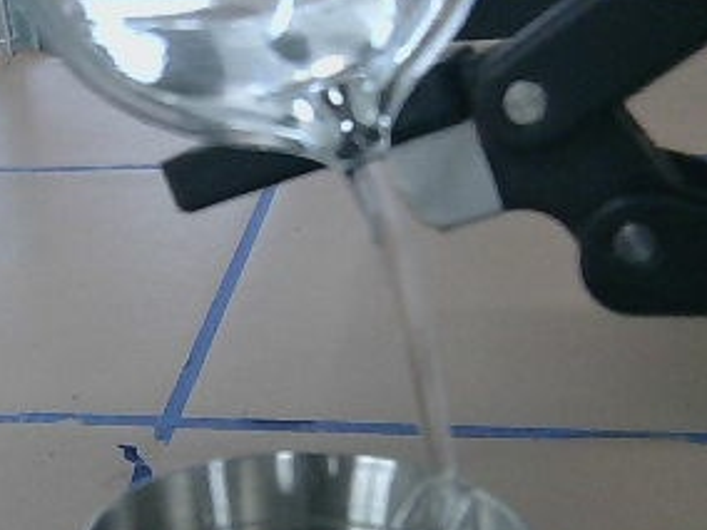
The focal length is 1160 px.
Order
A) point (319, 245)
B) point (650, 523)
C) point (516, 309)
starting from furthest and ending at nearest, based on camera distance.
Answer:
1. point (319, 245)
2. point (516, 309)
3. point (650, 523)

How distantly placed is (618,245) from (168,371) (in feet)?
1.713

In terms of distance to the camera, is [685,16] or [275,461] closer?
[685,16]

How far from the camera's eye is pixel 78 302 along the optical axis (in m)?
0.723

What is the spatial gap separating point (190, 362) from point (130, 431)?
7.6 centimetres

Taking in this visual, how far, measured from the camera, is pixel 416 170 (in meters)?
0.139

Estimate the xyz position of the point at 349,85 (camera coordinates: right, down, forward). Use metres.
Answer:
(-0.001, -0.019, 0.127)

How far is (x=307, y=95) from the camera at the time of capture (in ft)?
0.417

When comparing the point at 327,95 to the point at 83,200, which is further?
the point at 83,200

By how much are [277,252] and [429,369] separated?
0.213 meters

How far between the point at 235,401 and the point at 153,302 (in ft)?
0.462

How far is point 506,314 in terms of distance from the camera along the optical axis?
2.260ft

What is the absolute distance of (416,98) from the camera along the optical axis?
0.452ft

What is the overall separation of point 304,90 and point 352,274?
24.49 inches

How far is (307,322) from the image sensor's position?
0.687 metres

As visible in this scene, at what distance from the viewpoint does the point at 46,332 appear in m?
0.687

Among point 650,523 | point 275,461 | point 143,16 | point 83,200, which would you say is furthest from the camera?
point 83,200

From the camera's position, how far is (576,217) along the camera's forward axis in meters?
0.137

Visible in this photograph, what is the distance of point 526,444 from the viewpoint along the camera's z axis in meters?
0.562

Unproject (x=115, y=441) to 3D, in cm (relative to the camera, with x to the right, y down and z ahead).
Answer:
(-11.9, 8.9, 57.0)

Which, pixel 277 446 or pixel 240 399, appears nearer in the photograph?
pixel 277 446

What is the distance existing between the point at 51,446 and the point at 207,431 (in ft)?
0.262

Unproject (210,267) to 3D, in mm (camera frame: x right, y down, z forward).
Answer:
(-95, 2, 769)
